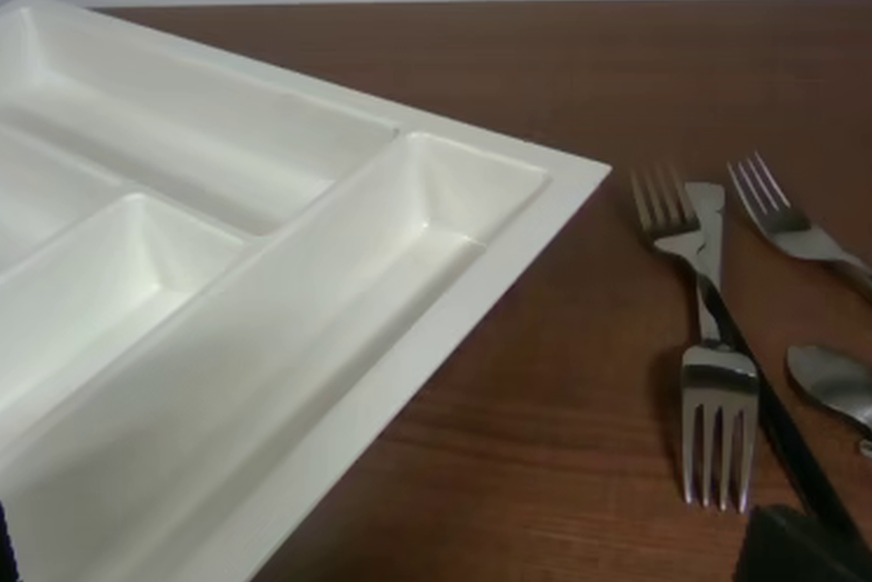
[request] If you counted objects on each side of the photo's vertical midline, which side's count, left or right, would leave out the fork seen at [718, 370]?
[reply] Left
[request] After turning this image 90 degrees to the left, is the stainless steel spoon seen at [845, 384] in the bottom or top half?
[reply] Top
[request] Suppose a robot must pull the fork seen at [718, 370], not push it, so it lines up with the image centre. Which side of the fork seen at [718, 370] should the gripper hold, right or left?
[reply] Left
